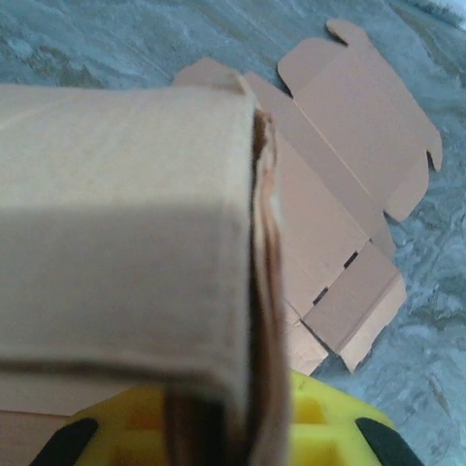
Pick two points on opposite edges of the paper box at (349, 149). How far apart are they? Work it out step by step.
Physical size ≈ 31.7 cm
Edges: (329, 23), (379, 332)
Apparent size = sqrt((379 - 329)^2 + (332 - 23)^2) = 313 px
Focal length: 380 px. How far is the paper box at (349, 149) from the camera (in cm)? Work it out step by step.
Distance from the camera = focal length * physical size / apparent size = 380 * 31.7 / 313 = 38.5 cm
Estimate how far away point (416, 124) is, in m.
0.416
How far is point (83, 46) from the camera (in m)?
0.298
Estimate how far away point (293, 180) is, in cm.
33.4
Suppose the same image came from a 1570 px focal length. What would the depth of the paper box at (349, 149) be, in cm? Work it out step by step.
Distance from the camera = focal length * physical size / apparent size = 1570 * 31.7 / 313 = 159.0 cm
